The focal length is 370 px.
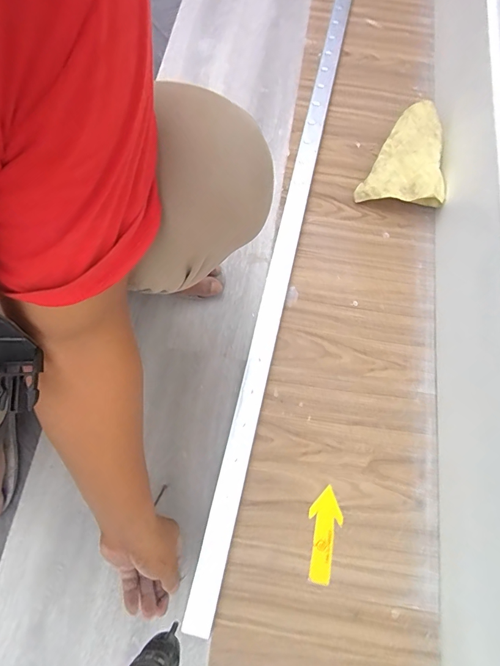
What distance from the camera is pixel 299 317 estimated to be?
2.108 feet

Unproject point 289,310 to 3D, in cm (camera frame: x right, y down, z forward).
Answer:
(6.8, -3.8, 64.6)

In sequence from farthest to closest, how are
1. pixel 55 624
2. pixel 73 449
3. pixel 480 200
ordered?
pixel 480 200 > pixel 55 624 > pixel 73 449

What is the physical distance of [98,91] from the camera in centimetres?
15.5

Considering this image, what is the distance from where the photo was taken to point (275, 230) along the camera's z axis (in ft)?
2.261

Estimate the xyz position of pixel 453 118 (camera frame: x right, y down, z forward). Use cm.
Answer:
(37.1, -39.0, 68.2)

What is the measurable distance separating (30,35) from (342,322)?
0.569 metres

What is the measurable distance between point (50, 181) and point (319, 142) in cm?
68.5

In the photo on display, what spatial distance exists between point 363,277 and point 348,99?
16.06 inches

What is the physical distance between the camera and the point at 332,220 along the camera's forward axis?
70.4 centimetres

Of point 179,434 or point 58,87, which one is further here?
point 179,434

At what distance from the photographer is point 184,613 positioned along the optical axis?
480 millimetres

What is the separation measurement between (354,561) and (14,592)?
1.520 feet

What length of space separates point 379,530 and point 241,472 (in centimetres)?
21.7

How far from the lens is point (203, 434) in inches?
22.61

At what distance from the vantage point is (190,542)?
520mm

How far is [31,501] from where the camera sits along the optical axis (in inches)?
21.35

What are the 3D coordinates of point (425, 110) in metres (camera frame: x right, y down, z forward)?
(0.327, -0.414, 0.698)

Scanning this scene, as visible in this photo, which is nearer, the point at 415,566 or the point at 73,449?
the point at 73,449

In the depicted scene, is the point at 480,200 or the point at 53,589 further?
the point at 480,200

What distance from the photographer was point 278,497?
21.71 inches

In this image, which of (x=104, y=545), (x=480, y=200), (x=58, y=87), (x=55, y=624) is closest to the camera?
(x=58, y=87)

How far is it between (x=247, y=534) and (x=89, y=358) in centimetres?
37.4
